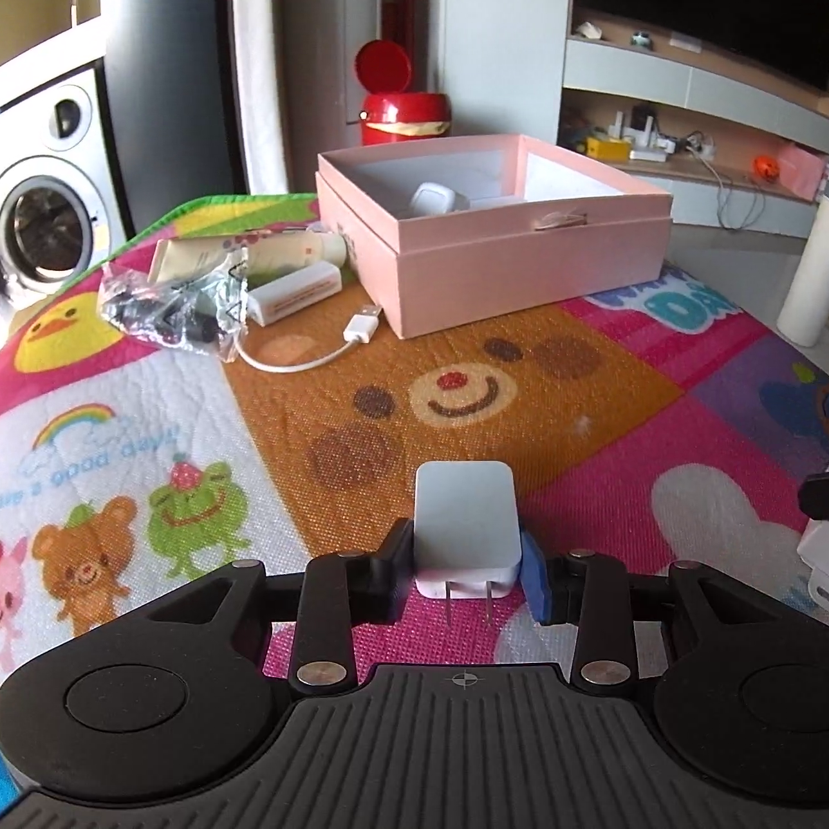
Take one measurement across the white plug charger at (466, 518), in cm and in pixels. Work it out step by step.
True size ≈ 4.5 cm
Endpoints: (466, 461), (468, 599)
Apparent size = √((468 - 466)² + (599 - 461)²) = 138 px
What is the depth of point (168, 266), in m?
0.23
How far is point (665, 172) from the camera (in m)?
1.76
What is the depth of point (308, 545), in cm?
16.6
